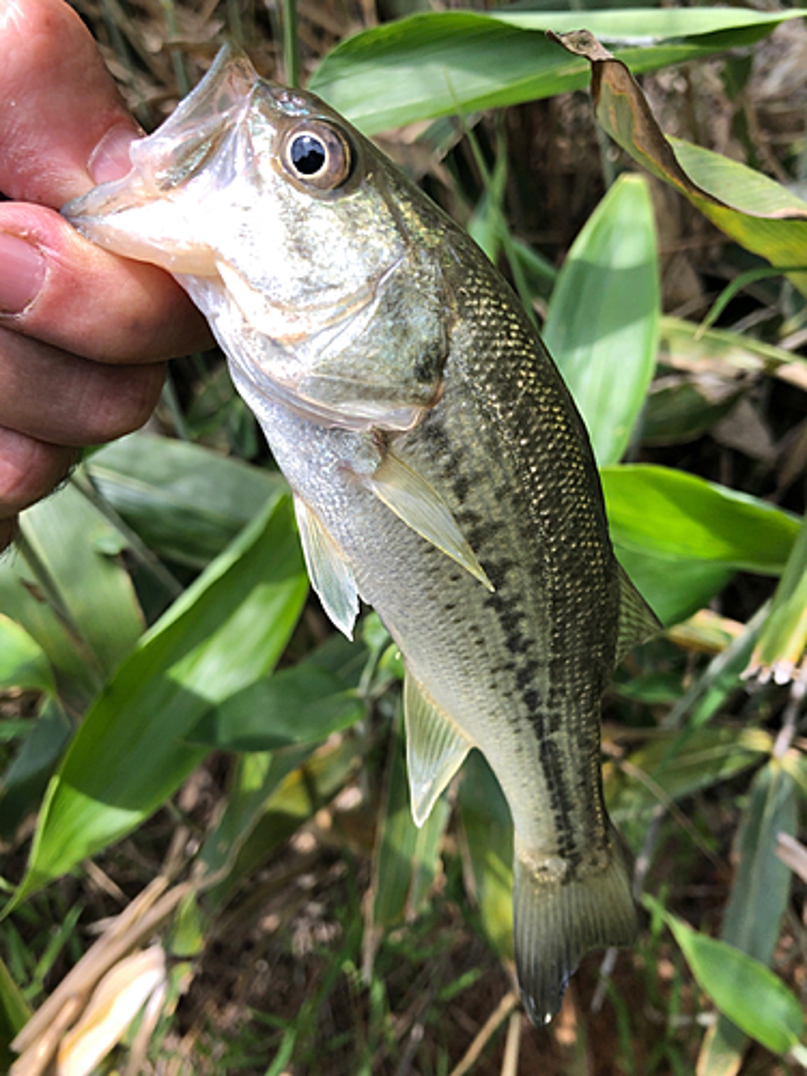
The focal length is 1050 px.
Q: Which of these is closer to the viewer: the point at 250,91 or the green leaf at 171,696? Tell me briefly.
A: The point at 250,91 is nearer the lens.
Q: Which lies at a shorter distance from the camera: the point at 54,375 or the broad leaf at 610,315? Tell me briefly.
A: Going with the point at 54,375.
Q: Is it the case that the point at 571,326 is closer to the camera than the point at 605,603?
A: No.
Q: Between the green leaf at 171,696 and the broad leaf at 610,315, how far is it? Tell me briefly.
A: approx 13cm
